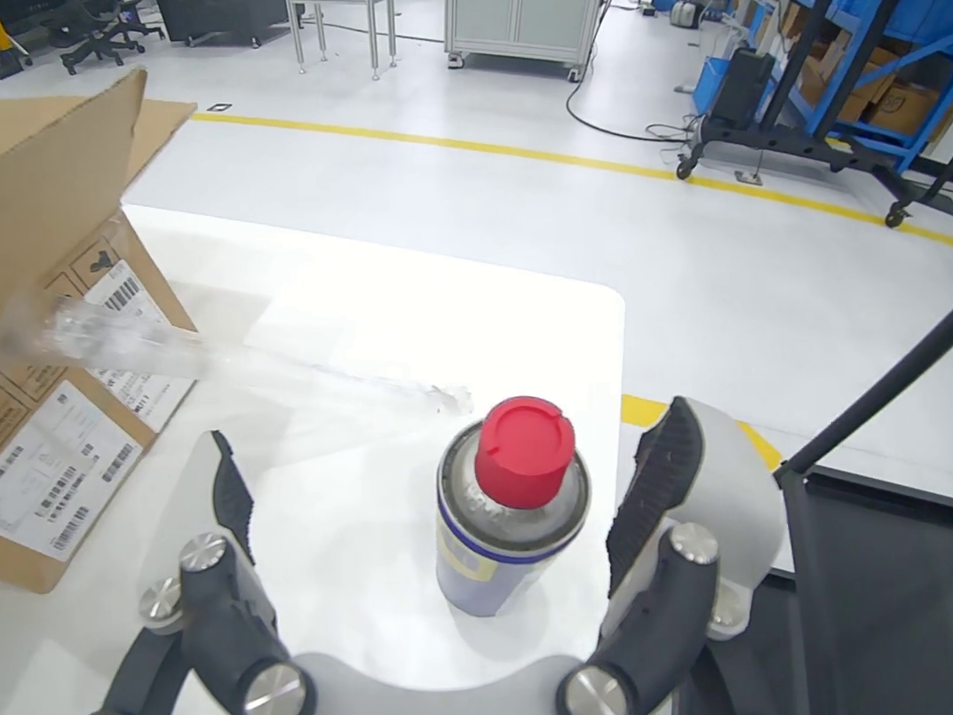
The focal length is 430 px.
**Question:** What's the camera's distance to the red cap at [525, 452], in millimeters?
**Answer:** 145mm

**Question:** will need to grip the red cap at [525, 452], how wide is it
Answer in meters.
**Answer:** 0.032m

